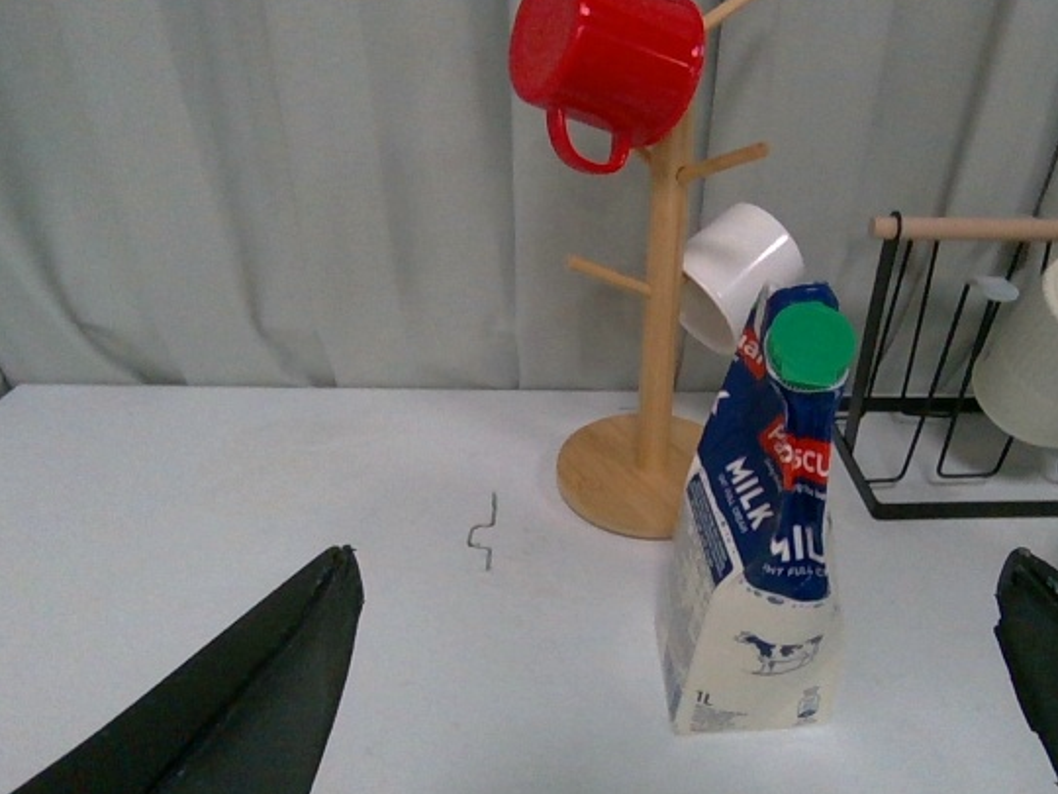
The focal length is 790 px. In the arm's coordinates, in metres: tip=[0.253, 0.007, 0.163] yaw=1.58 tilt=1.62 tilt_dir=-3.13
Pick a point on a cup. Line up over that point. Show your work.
Cup: at (608, 49)
Going straight down, the gripper lands: below the picture
Error right in the picture ≈ -0.003 m
Error up in the picture ≈ 0.299 m
Picture right, in the arm's axes = (cos(yaw), sin(yaw)) = (cos(1.58), sin(1.58)) = (-0.009, 1.000)
Picture up, in the arm's axes = (-sin(yaw), cos(yaw)) = (-1.000, -0.009)
Move = error right * picture right + error up * picture up = -0.003 * (-0.009, 1.000) + 0.299 * (-1.000, -0.009) = (-0.299, -0.006) m
Target = tip + move = (0.253, 0.007) + (-0.299, -0.006) = (-0.046, 0.001) m
Length of the move = sqrt((-0.299)^2 + (-0.006)^2) = 0.299 m
Already lined up (within 0.02 m)? 0.299 >= 0.02, so no
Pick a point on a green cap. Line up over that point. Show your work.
Green cap: at (810, 334)
Going straight down, the gripper lands: below the picture
Error right in the picture ≈ 0.071 m
Error up in the picture ≈ 0.177 m
Picture right, in the arm's axes = (cos(yaw), sin(yaw)) = (cos(1.58), sin(1.58)) = (-0.009, 1.000)
Picture up, in the arm's axes = (-sin(yaw), cos(yaw)) = (-1.000, -0.009)
Move = error right * picture right + error up * picture up = 0.071 * (-0.009, 1.000) + 0.177 * (-1.000, -0.009) = (-0.178, 0.069) m
Target = tip + move = (0.253, 0.007) + (-0.178, 0.069) = (0.075, 0.076) m
Length of the move = sqrt((-0.178)^2 + 0.069^2) = 0.191 m
Already lined up (within 0.02 m)? 0.191 >= 0.02, so no
